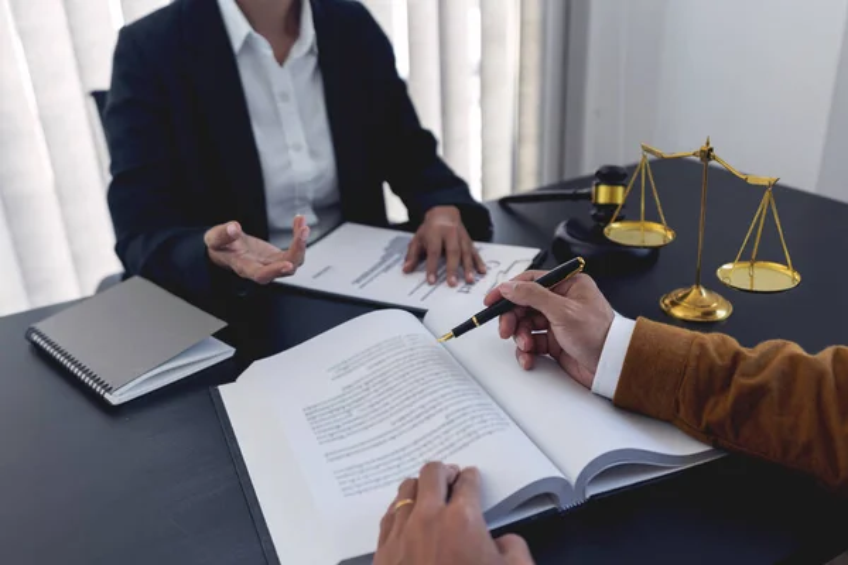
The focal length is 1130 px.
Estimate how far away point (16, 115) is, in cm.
156.4
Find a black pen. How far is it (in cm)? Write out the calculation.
Location: (509, 305)
Edge pixels: (440, 341), (584, 260)
Span in pixels = √((584 − 440)² + (341 − 260)²) = 165 px
Physical span ≈ 13.9 cm
Distance from the camera = focal length × physical span ÷ span in pixels = 1130 × 13.9 ÷ 165 = 95.2 cm
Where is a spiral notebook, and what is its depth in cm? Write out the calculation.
Location: (130, 339)
Edge pixels: (30, 341), (232, 348)
Span in pixels = √((232 − 30)² + (348 − 341)²) = 202 px
Physical span ≈ 17.9 cm
Distance from the camera = focal length × physical span ÷ span in pixels = 1130 × 17.9 ÷ 202 = 100.1 cm
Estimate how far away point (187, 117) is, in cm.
129.2
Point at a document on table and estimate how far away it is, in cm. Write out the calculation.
Location: (383, 269)
Edge pixels: (279, 280), (525, 269)
Span in pixels = √((525 − 279)² + (280 − 269)²) = 246 px
Physical span ≈ 25.3 cm
Distance from the camera = focal length × physical span ÷ span in pixels = 1130 × 25.3 ÷ 246 = 116.2 cm
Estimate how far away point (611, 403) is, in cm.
88.4
